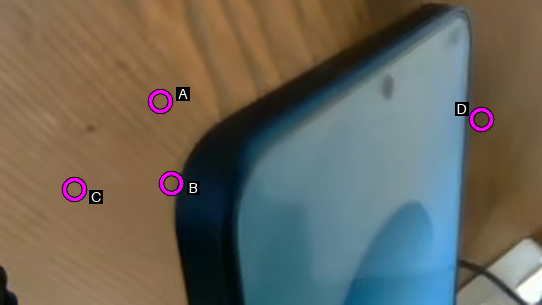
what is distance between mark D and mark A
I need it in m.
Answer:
0.216 m
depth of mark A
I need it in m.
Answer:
0.257 m
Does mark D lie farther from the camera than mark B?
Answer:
yes
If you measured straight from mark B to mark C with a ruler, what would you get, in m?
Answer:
0.046 m
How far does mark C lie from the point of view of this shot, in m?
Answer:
0.265 m
